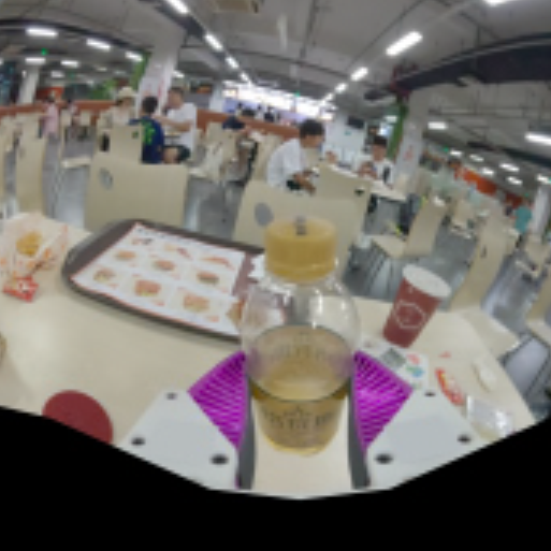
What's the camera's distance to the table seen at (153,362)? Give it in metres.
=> Approximately 0.313 m
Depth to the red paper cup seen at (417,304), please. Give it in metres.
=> Approximately 0.400 m
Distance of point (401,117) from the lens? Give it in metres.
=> Approximately 5.477 m
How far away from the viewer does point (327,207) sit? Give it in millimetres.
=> Approximately 793 mm
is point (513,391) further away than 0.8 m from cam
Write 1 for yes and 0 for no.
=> 0
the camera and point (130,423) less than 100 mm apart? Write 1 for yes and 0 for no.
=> 0
